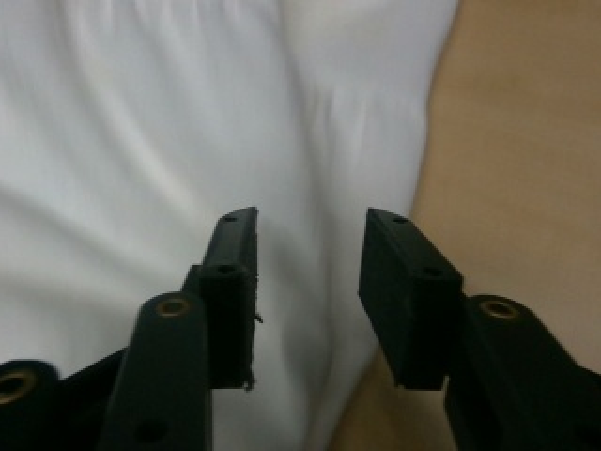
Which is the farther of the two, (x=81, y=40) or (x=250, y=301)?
(x=81, y=40)

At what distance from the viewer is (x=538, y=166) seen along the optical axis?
16.6cm

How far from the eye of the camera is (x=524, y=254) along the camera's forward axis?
0.481ft

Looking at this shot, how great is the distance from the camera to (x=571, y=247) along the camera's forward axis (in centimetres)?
14.7

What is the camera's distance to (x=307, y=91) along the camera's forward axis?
198 millimetres

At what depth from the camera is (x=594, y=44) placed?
203mm

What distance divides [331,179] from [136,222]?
86 millimetres

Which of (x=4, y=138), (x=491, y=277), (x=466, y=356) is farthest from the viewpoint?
(x=4, y=138)

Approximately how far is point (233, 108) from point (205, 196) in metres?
0.05

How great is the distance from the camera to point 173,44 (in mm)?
219

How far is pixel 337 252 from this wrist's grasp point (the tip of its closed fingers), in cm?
4.7

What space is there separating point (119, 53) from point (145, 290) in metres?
0.14

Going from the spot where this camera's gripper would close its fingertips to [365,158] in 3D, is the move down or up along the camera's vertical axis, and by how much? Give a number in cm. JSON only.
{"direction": "up", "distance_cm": 3.7}

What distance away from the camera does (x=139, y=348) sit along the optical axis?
0.06 metres

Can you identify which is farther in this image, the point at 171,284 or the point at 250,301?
the point at 171,284

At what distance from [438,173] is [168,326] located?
133mm

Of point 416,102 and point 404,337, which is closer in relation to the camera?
point 404,337

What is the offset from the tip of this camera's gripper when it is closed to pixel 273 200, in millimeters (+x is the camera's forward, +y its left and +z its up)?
(56, 12, 19)

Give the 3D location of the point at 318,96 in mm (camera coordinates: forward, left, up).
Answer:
(196, -8, 61)

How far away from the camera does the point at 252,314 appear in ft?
0.28

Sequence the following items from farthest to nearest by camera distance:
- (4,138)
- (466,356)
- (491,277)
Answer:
(4,138) → (491,277) → (466,356)

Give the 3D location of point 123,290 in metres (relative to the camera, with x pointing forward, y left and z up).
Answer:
(0.160, 0.072, -0.026)

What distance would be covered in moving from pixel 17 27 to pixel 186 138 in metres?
0.15

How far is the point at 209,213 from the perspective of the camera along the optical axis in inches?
6.75

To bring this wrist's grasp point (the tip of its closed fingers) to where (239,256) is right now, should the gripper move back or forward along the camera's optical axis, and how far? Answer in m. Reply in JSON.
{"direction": "back", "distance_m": 0.031}

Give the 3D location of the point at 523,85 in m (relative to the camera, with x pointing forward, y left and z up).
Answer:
(0.191, -0.100, 0.063)

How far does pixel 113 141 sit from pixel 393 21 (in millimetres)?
159
